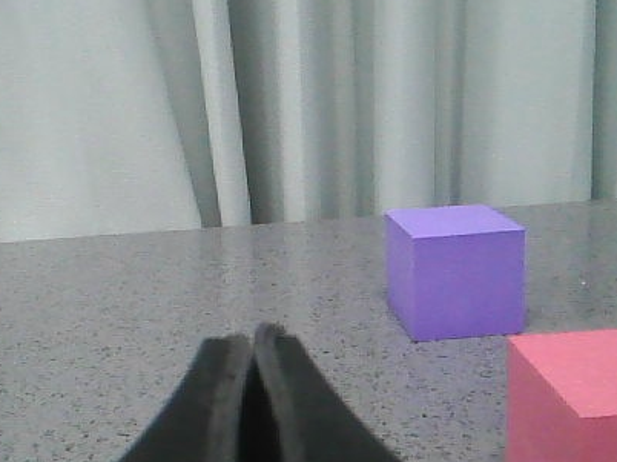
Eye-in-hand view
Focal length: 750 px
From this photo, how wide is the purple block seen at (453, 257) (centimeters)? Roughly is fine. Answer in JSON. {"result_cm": 8}
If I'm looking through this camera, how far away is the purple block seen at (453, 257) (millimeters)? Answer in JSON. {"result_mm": 403}
